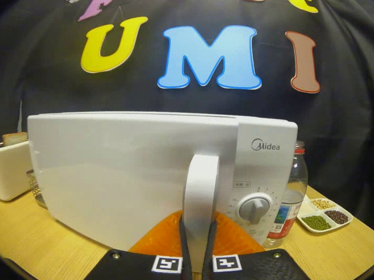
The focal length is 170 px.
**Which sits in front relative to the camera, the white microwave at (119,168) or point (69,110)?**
The white microwave at (119,168)

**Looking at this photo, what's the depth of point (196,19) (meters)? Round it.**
About 0.49m

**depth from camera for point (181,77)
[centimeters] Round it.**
About 53cm

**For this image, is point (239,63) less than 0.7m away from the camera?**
Yep

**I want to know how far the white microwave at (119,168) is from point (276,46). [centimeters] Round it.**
About 65cm

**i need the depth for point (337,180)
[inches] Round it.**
About 20in

